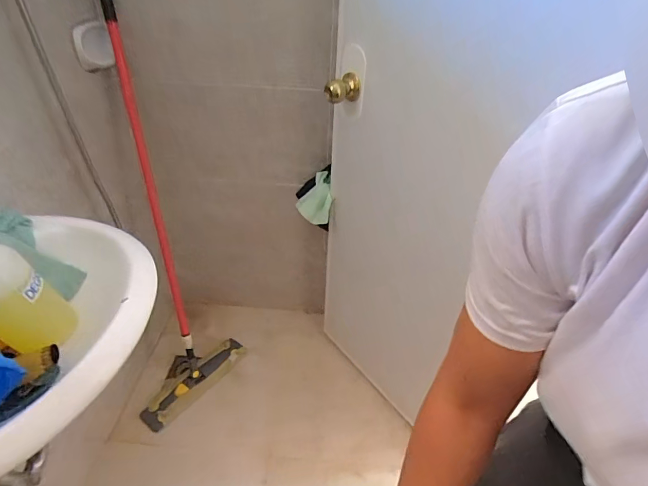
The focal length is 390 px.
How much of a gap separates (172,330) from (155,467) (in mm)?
472

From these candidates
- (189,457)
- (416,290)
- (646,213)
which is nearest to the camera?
(646,213)

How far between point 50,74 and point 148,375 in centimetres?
96.0

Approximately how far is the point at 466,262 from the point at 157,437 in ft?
3.818

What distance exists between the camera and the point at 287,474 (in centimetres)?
108.7

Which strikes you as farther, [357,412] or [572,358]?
[357,412]

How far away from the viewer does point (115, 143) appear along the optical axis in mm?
1187

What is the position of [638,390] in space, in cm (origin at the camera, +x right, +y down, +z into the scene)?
(16.0, 7.5, 19.9)

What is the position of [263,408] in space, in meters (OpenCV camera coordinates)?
(-0.197, 0.540, 1.276)

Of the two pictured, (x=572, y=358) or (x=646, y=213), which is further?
(x=572, y=358)

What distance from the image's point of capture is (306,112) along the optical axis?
1089 mm

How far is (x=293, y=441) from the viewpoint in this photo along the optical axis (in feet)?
3.871

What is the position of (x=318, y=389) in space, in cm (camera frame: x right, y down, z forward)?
(-2.1, 51.8, 138.4)

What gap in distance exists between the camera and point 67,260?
26.77 inches

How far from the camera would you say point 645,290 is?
7.46 inches

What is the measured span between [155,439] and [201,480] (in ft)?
0.653

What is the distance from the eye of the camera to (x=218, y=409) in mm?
1239

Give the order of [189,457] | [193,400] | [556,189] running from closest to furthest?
1. [556,189]
2. [189,457]
3. [193,400]

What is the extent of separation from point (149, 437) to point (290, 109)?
1044mm

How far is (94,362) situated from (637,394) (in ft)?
1.743

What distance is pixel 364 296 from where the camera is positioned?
1.401m

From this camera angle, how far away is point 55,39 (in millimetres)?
872

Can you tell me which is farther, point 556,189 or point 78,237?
point 78,237
